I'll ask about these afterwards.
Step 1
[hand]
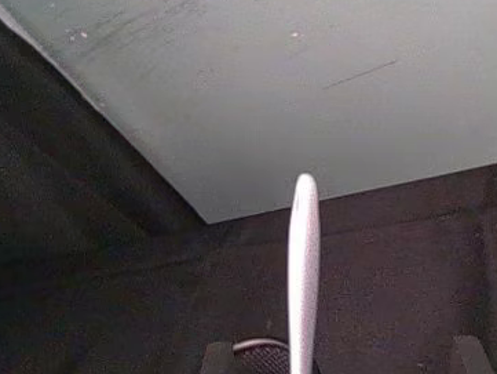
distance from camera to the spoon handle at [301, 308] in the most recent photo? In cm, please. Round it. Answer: about 19cm
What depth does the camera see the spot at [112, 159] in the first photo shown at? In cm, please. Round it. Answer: about 98cm
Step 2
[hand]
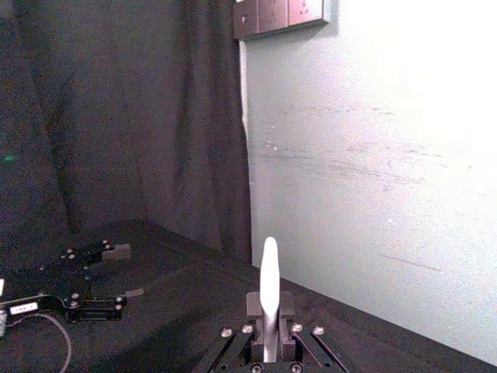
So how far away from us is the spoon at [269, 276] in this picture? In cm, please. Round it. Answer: about 15cm
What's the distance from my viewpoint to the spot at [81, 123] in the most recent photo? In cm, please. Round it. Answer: about 72cm
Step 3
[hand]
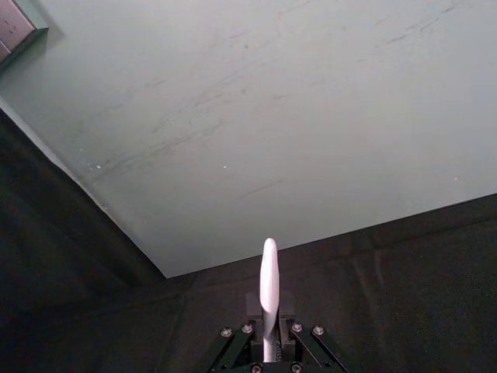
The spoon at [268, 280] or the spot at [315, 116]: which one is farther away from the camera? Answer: the spot at [315, 116]
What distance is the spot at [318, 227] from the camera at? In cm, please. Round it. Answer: about 80cm
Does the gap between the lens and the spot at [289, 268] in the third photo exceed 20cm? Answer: yes
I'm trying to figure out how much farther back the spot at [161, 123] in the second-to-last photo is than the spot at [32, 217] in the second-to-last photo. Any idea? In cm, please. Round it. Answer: about 12cm
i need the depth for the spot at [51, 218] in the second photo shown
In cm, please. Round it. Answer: about 72cm
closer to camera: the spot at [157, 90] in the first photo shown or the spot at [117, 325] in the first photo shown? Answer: the spot at [117, 325] in the first photo shown
